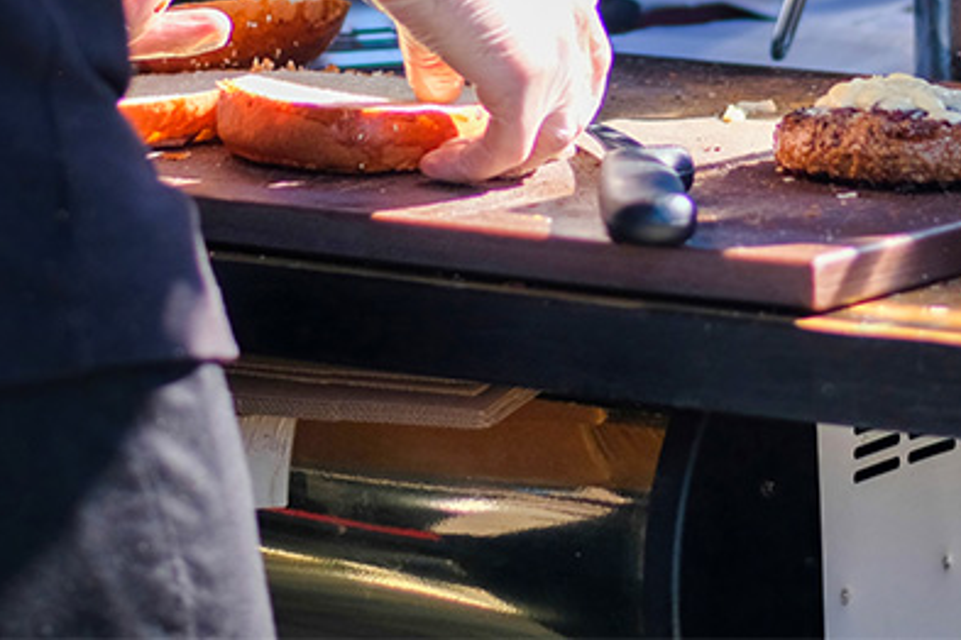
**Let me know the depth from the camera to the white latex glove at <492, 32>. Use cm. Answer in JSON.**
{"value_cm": 145.9}

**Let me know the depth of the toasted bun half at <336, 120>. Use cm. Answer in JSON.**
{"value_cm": 160.6}

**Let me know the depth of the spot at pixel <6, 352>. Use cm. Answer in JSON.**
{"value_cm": 126.7}

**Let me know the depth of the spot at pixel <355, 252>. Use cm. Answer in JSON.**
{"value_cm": 152.9}

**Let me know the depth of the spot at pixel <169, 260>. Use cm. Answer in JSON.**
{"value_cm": 130.1}

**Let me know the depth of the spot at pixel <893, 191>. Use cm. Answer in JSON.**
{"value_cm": 154.6}

